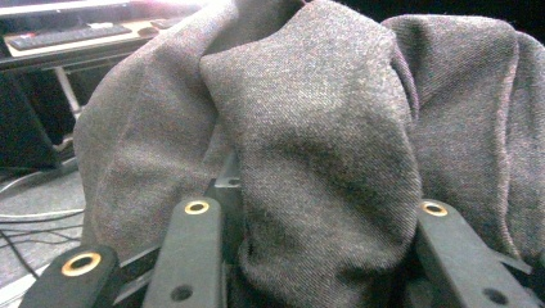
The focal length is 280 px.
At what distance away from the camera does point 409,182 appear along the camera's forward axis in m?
0.065

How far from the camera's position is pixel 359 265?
0.218 ft

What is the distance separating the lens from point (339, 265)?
0.066m

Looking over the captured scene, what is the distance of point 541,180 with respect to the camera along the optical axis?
8.7 centimetres

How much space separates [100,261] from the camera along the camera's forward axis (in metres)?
0.061
